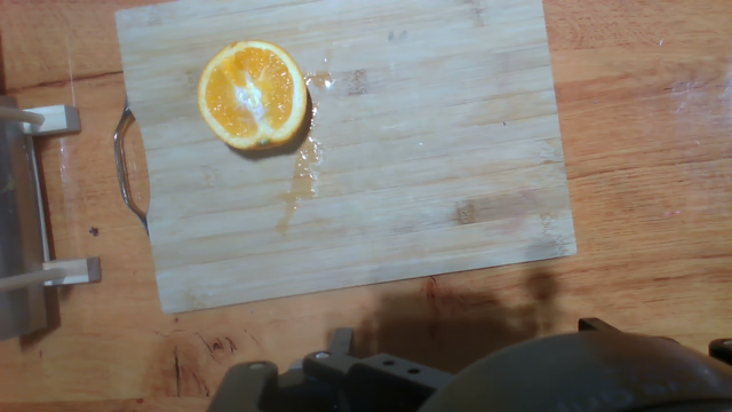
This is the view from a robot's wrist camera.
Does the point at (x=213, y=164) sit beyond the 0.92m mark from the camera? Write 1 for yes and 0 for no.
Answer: 0
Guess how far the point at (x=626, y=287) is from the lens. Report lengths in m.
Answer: 0.420
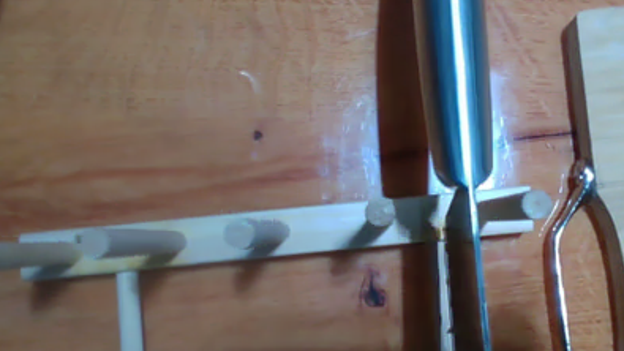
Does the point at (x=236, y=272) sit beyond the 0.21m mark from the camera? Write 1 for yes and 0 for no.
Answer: 1
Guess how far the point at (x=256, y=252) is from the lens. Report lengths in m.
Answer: 0.297
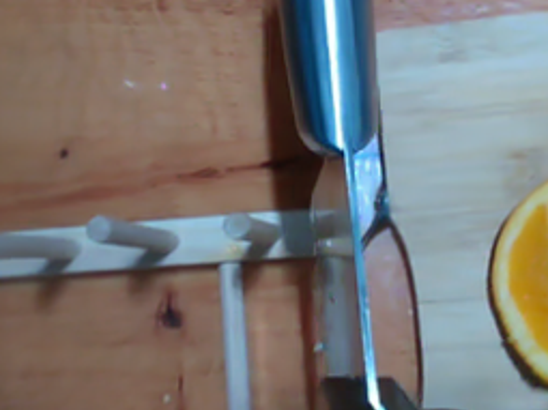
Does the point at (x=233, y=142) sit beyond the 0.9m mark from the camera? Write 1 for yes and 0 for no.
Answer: 0
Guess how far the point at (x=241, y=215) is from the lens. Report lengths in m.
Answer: 0.390
